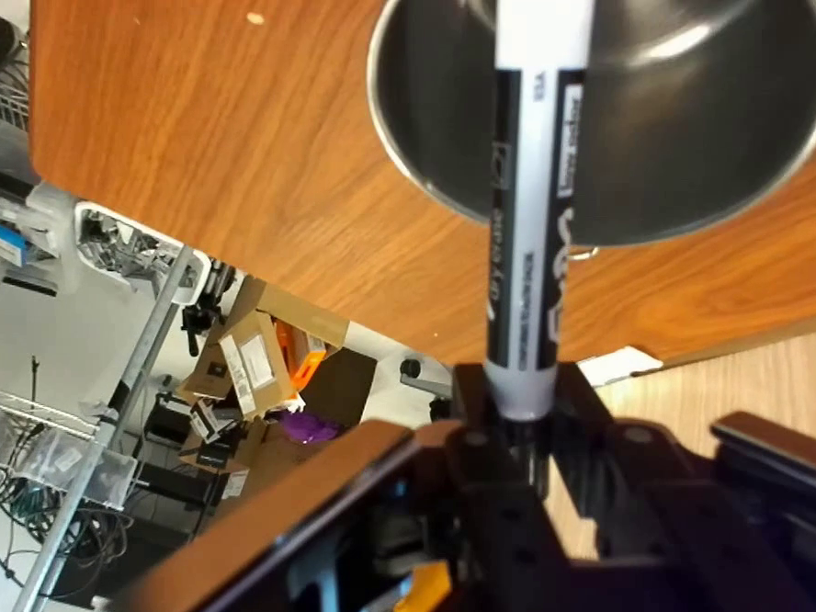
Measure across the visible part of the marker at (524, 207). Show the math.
Physical size ~ 1.6 cm
Endpoints: (492, 205), (573, 212)
Size in the image = sqrt((573 - 492)**2 + (212 - 205)**2) = 81 px
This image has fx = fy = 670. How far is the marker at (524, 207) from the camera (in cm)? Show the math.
Distance from the camera = focal length * physical size / size in the image = 670 * 1.6 / 81 = 13.2 cm
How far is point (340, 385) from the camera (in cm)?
230.5
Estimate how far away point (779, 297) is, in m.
0.298
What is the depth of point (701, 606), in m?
0.083
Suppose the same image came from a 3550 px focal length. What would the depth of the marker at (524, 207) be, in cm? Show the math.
Distance from the camera = focal length * physical size / size in the image = 3550 * 1.6 / 81 = 70.1 cm
